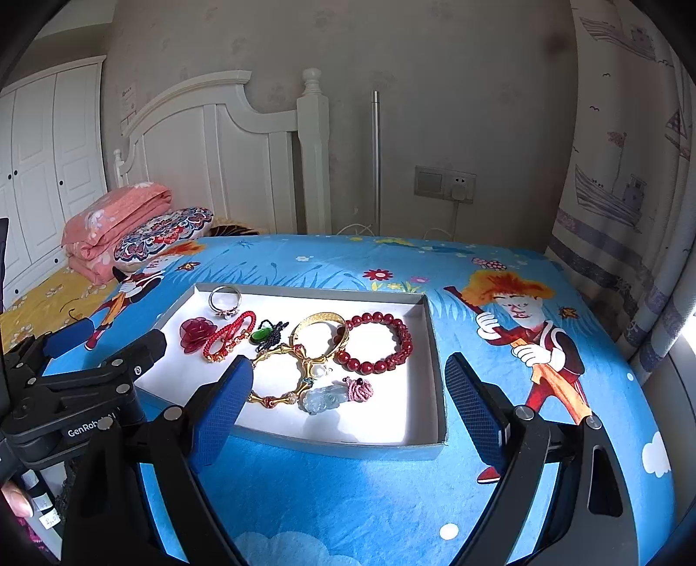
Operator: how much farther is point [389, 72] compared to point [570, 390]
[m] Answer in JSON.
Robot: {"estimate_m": 0.380}
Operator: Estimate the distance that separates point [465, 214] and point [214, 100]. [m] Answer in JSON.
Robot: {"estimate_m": 0.958}
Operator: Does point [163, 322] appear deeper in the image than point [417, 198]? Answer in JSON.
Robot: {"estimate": false}
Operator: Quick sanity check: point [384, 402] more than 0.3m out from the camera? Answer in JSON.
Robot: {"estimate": false}
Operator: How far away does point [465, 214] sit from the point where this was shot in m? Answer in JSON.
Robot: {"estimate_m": 0.708}
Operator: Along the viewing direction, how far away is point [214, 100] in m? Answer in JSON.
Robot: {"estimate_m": 0.716}
